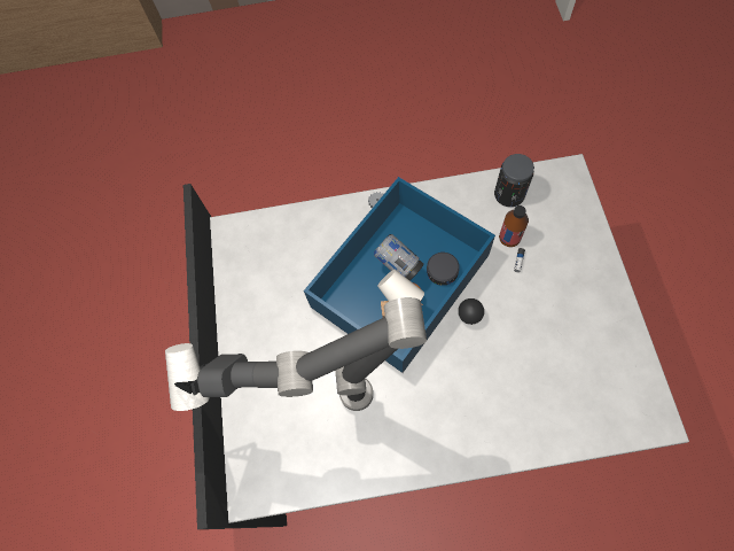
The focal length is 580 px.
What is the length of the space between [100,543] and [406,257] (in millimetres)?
1534

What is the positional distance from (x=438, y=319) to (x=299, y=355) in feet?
1.696

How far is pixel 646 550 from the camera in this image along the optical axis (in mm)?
1922

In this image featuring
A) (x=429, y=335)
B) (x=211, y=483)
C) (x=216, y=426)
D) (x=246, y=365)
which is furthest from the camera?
(x=429, y=335)

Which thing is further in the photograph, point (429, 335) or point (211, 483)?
point (429, 335)

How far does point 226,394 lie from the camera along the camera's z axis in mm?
1046

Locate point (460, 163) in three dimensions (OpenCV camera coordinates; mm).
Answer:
(410, -490, 2548)

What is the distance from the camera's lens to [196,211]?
1531 millimetres

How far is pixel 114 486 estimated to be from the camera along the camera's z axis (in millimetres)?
2100

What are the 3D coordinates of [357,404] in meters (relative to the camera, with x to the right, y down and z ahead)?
(-0.023, 0.310, 1.398)

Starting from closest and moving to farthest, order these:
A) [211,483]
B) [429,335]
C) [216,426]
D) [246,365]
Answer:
1. [246,365]
2. [211,483]
3. [216,426]
4. [429,335]

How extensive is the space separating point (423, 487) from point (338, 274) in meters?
0.573

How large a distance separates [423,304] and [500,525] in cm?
94.7

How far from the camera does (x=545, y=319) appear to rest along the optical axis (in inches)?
58.64

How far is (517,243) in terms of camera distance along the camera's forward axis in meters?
1.567

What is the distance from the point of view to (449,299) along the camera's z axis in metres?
1.405

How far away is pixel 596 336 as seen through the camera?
146.4cm

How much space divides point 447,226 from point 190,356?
78.0 centimetres

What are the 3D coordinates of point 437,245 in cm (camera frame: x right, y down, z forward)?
(19.3, -8.3, 158.6)

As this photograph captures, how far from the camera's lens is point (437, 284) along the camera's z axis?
1.533 metres

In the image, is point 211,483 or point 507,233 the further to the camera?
point 507,233

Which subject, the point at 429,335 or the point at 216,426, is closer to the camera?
the point at 216,426

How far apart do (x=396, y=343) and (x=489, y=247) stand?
2.041 feet
